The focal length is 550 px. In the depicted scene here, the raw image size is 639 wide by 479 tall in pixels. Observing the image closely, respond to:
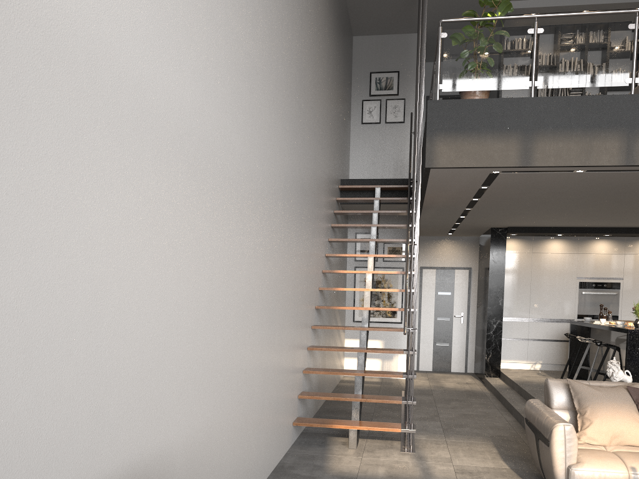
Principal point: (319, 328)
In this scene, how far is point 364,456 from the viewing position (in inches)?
196

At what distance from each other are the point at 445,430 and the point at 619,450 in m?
2.17

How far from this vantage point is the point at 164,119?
2318mm

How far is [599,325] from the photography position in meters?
7.19

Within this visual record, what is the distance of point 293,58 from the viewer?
15.7ft

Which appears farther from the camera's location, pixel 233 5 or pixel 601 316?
pixel 601 316

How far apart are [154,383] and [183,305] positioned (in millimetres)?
444

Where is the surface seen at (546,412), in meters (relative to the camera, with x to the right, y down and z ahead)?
(1.73, 0.64, 4.16)

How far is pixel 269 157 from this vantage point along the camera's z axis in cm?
408

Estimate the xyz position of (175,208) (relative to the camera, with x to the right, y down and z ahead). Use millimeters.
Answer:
(-648, -543, 2461)

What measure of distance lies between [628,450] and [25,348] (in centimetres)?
408

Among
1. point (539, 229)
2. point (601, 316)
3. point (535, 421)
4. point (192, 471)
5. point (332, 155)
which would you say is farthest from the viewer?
point (539, 229)

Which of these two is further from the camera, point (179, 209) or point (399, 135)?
point (399, 135)

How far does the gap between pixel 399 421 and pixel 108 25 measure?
5.30 m

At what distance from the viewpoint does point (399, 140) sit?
373 inches

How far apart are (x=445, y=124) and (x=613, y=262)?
575 centimetres

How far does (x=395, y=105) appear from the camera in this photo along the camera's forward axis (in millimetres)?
9431

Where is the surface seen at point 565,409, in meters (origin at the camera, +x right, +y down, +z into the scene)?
(2.00, 0.66, 4.45)

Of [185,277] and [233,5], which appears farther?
[233,5]

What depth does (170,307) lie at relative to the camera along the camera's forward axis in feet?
7.99

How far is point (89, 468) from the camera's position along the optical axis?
1.84m

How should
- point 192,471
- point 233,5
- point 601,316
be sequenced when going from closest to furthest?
1. point 192,471
2. point 233,5
3. point 601,316

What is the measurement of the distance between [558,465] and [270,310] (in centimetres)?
237
